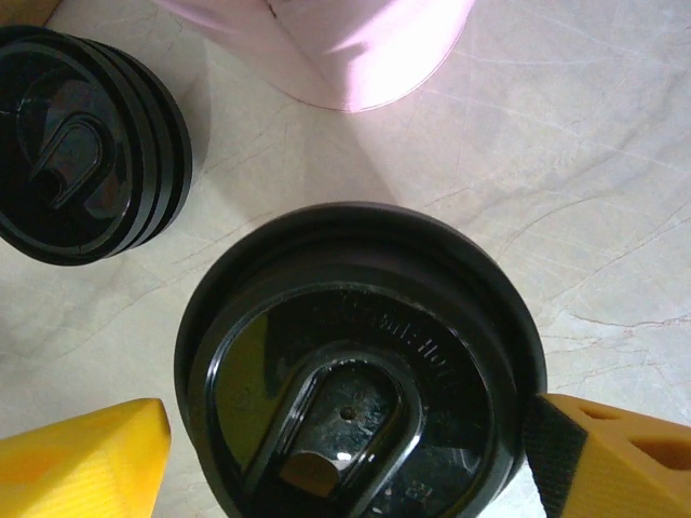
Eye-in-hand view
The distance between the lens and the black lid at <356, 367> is 8.7 centimeters.
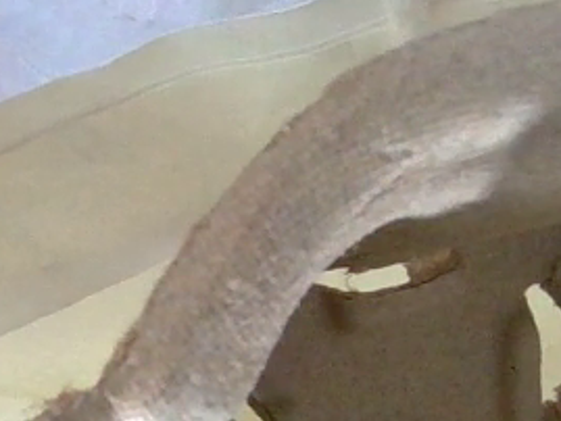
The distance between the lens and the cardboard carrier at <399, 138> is 6.5 centimeters.
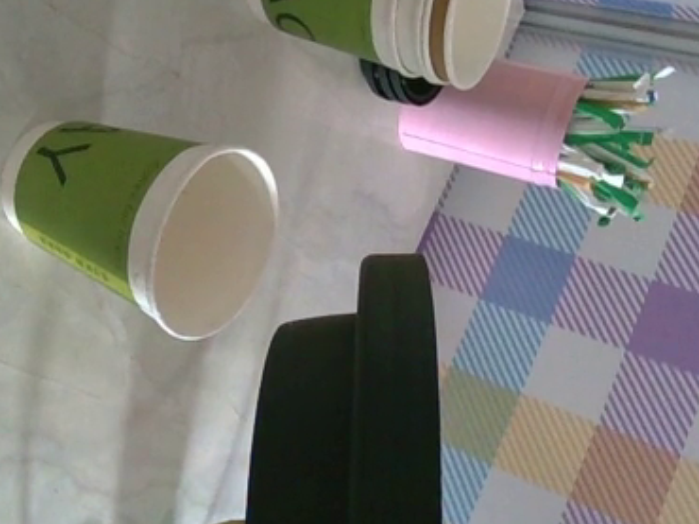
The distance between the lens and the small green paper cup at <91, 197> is 31.0 centimeters.
